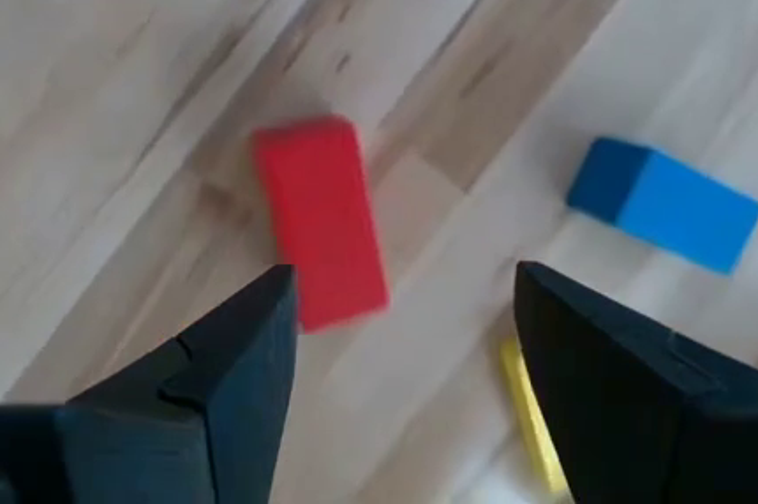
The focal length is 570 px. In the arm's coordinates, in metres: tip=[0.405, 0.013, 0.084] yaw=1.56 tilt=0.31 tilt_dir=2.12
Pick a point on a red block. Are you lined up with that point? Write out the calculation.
Red block: pixel (305, 152)
Spot straight below the gripper: (340, 211)
Gap right in the picture: about -0.010 m
Gap up in the picture: about 0.018 m
Picture right, in the arm's axes = (cos(yaw), sin(yaw)) = (cos(1.56), sin(1.56)) = (0.011, 1.000)
Picture up, in the arm's axes = (-sin(yaw), cos(yaw)) = (-1.000, 0.011)
Move = gap right * picture right + gap up * picture up = -0.010 * (0.011, 1.000) + 0.018 * (-1.000, 0.011) = (-0.018, -0.010) m
Goal = tip + move = (0.405, 0.013) + (-0.018, -0.010) = (0.387, 0.003) m
Length of the move = sqrt((-0.018)^2 + (-0.010)^2) = 0.021 m
Lined up (within 0.02 m)? 0.021 >= 0.02, so no
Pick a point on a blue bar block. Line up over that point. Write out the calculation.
Blue bar block: pixel (639, 189)
Spot straight below the gripper: (340, 211)
Gap right in the picture: about 0.104 m
Gap up in the picture: about 0.001 m
Picture right, in the arm's axes = (cos(yaw), sin(yaw)) = (cos(1.56), sin(1.56)) = (0.011, 1.000)
Picture up, in the arm's axes = (-sin(yaw), cos(yaw)) = (-1.000, 0.011)
Move = gap right * picture right + gap up * picture up = 0.104 * (0.011, 1.000) + 0.001 * (-1.000, 0.011) = (0.000, 0.104) m
Goal = tip + move = (0.405, 0.013) + (0.000, 0.104) = (0.405, 0.117) m
Length of the move = sqrt(0.000^2 + 0.104^2) = 0.104 m
Lined up to begin with (within 0.02 m)? 0.104 >= 0.02, so no
